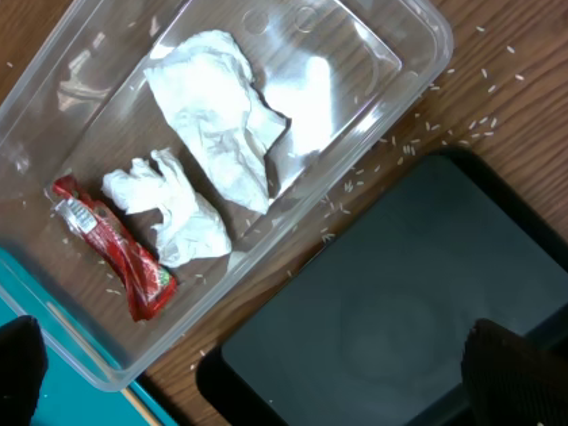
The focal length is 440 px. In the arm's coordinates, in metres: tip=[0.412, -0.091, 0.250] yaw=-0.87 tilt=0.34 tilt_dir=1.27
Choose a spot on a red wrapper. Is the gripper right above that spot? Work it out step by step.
Red wrapper: pixel (95, 223)
Spot straight below the gripper: (306, 200)
Gap right in the picture ≈ -0.179 m
Gap up in the picture ≈ -0.041 m
Picture right, in the arm's axes = (cos(yaw), sin(yaw)) = (cos(-0.87), sin(-0.87)) = (0.645, -0.764)
Picture up, in the arm's axes = (-sin(yaw), cos(yaw)) = (0.764, 0.645)
Move = gap right × picture right + gap up × picture up = -0.179 × (0.645, -0.764) + (-0.041) × (0.764, 0.645) = (-0.147, 0.110) m
Goal = tip + move = (0.412, -0.091) + (-0.147, 0.110) = (0.265, 0.019) m
Distance to move = √((-0.147)² + 0.110²) = 0.184 m
Lined up (within 0.02 m)? 0.184 ≥ 0.02, so no
